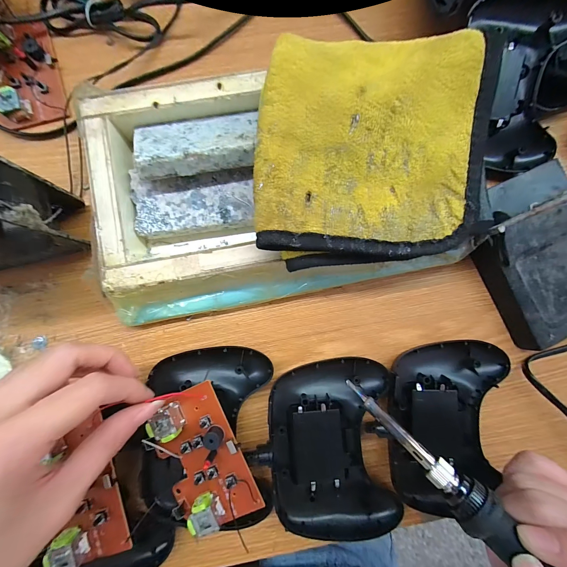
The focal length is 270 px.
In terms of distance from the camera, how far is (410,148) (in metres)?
0.170

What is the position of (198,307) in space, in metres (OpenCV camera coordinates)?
(-0.064, 0.018, 0.201)

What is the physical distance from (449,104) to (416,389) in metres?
0.194

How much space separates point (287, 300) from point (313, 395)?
0.076 metres

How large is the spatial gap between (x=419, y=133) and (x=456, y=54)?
0.048m

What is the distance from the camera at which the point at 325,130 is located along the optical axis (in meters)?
0.157

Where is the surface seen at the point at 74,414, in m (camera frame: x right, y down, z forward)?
(-0.095, 0.059, 0.122)

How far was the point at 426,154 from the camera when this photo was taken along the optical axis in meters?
0.169

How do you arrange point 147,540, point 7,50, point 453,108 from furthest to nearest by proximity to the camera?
point 7,50 → point 147,540 → point 453,108

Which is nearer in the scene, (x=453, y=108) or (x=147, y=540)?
(x=453, y=108)

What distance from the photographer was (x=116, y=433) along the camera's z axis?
146 mm

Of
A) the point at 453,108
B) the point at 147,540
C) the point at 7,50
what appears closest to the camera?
the point at 453,108

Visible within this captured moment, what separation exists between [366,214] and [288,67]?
0.093m

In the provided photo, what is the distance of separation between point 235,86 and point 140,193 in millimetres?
101

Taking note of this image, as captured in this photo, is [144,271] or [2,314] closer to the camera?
[144,271]

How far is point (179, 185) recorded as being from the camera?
198mm

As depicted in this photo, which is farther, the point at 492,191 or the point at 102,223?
the point at 492,191

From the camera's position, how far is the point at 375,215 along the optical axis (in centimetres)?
16.6

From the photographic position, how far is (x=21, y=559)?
4.38 inches

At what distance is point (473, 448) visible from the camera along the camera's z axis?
19.9 centimetres

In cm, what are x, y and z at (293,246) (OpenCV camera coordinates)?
(0.6, -2.1, 15.7)

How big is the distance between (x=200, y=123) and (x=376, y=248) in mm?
152

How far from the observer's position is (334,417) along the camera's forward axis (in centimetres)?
20.0
